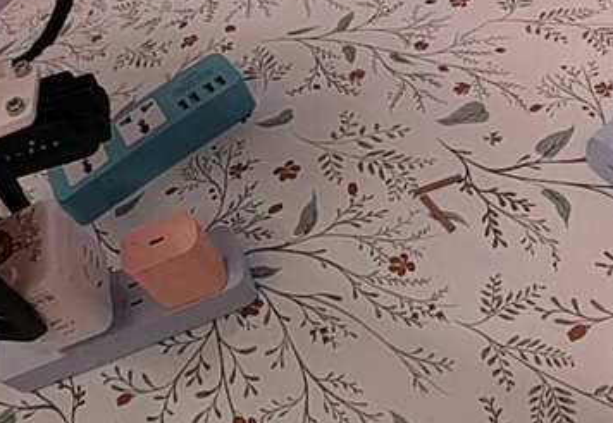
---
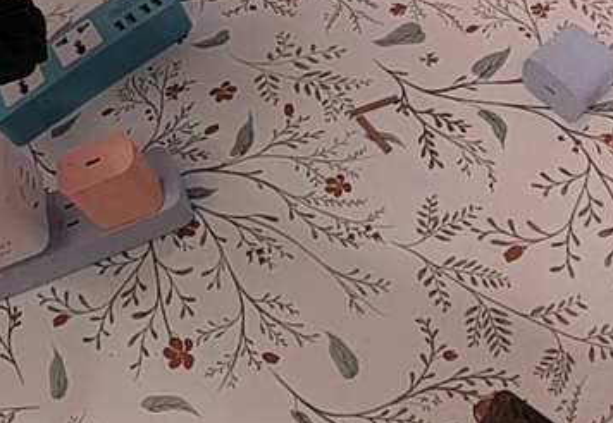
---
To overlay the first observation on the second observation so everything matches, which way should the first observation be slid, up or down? up
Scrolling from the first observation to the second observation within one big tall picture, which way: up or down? down
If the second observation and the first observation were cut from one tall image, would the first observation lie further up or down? up
